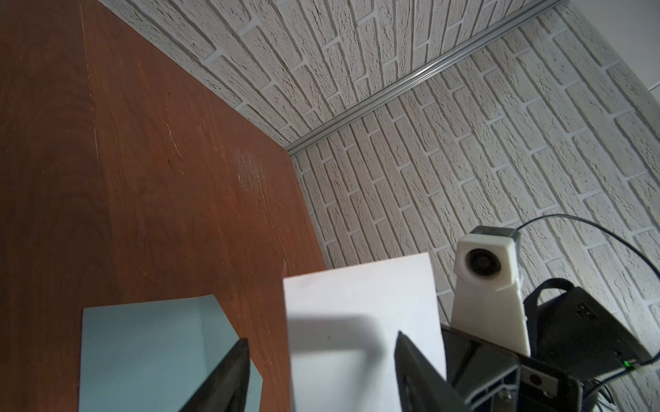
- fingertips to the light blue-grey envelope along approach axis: 4 inches
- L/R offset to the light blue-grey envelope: left by 6 inches
